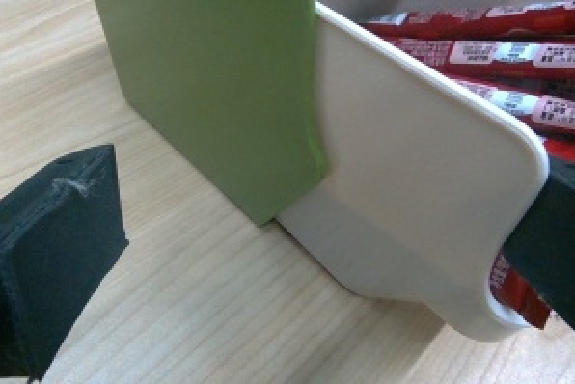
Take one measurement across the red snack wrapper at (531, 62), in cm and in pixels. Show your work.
Actual size ~ 1.3 cm
Opposite edges: (531, 43), (531, 76)
Size in pixels = 76 - 43 = 33 px
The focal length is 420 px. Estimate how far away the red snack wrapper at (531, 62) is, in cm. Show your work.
Depth = focal length * actual size / size in pixels = 420 * 1.3 / 33 = 16.5 cm
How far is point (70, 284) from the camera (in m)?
0.074
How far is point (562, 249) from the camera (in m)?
0.072
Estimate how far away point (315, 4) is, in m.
0.098
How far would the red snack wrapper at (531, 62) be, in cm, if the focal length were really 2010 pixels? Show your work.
Depth = focal length * actual size / size in pixels = 2010 * 1.3 / 33 = 79.2 cm
